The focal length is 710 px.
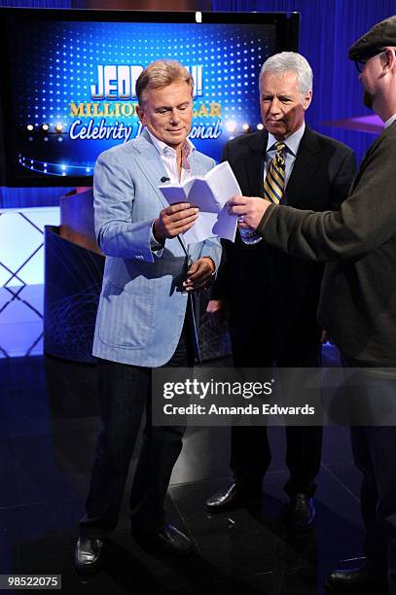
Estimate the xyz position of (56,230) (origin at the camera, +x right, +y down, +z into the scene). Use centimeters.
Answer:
(-87, -41, 443)

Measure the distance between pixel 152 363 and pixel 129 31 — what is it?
2.66 meters

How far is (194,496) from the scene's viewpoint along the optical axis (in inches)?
107

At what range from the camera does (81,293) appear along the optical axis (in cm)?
402

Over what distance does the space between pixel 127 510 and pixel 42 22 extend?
2.76 meters

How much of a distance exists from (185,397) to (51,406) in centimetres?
148

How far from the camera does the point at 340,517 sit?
2576 mm

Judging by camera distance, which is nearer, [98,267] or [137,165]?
[137,165]

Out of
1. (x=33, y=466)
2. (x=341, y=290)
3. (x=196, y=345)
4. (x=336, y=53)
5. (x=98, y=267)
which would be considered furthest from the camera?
(x=336, y=53)

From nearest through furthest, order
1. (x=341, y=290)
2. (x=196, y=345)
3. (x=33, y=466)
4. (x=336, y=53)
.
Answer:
(x=341, y=290) → (x=196, y=345) → (x=33, y=466) → (x=336, y=53)

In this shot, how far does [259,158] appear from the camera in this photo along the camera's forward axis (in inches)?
95.7

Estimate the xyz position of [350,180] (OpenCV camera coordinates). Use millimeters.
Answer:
(502, -385, 2348)

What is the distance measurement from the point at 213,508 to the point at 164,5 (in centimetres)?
302

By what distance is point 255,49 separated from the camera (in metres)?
4.20

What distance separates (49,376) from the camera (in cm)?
400

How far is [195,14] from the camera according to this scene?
162 inches

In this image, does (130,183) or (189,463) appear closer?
(130,183)

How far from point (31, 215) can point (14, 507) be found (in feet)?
11.2

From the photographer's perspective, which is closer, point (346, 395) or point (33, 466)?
point (346, 395)

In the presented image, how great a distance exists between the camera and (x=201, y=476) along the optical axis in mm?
2887

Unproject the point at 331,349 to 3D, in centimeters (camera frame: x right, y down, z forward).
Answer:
(83, 32, 444)

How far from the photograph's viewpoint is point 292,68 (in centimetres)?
227

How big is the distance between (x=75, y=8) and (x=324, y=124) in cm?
210
